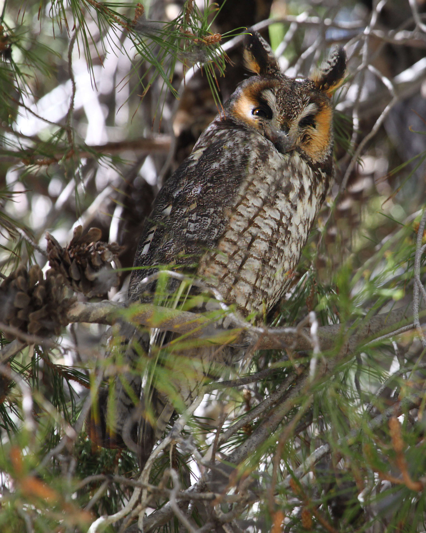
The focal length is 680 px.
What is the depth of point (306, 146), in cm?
61.6
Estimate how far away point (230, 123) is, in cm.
62.6
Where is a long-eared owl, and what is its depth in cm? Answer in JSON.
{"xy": [240, 206], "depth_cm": 57.2}
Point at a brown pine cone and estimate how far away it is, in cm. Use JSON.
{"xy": [85, 262], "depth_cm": 48.2}
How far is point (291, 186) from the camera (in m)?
0.583
